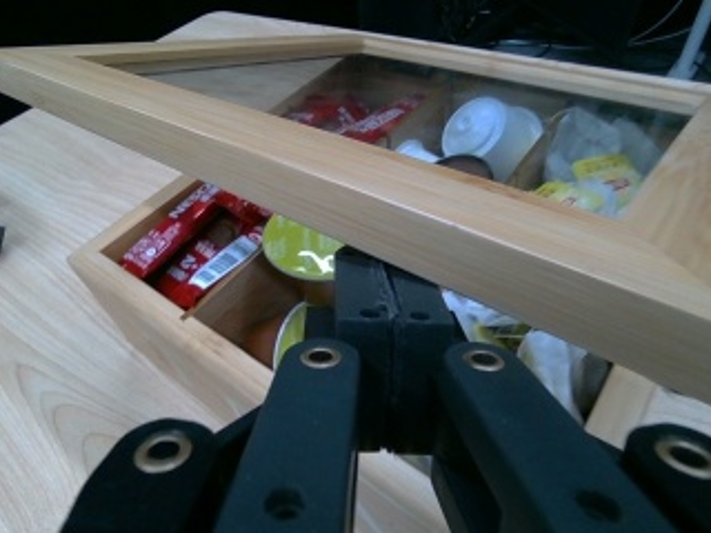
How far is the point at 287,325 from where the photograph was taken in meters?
0.197

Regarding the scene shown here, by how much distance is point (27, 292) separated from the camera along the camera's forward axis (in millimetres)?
314

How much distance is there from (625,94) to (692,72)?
170.0cm

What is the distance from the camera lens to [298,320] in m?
0.198

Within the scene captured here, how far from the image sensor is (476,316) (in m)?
0.178

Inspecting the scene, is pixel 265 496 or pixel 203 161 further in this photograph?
pixel 203 161

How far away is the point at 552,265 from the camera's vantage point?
77 mm

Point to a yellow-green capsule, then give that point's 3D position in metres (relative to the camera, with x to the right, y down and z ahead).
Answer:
(303, 245), at (-0.021, -0.008, 0.190)

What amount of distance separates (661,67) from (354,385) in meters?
2.026

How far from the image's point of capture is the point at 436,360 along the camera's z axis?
0.081 meters

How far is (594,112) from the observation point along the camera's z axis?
249 mm

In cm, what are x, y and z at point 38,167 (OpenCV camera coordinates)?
(-28.8, -9.0, 42.3)

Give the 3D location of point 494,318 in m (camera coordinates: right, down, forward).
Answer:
(0.049, 0.019, 0.174)

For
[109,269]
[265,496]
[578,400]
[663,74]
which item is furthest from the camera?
[663,74]

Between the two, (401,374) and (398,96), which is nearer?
(401,374)

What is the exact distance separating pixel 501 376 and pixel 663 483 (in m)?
0.022

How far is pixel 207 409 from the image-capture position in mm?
240

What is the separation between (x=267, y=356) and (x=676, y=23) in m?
2.075
